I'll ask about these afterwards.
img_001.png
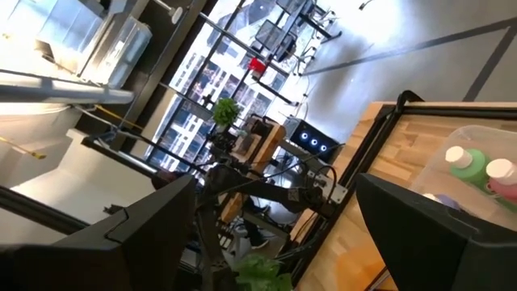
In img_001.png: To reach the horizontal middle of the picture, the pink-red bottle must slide left.
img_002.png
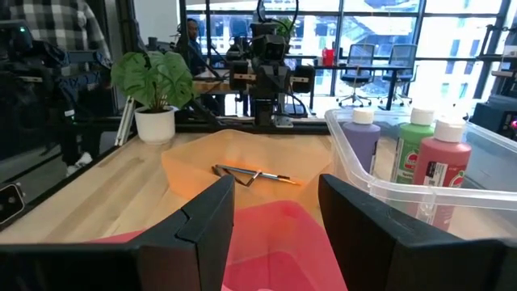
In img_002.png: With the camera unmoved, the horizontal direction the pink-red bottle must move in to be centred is left.
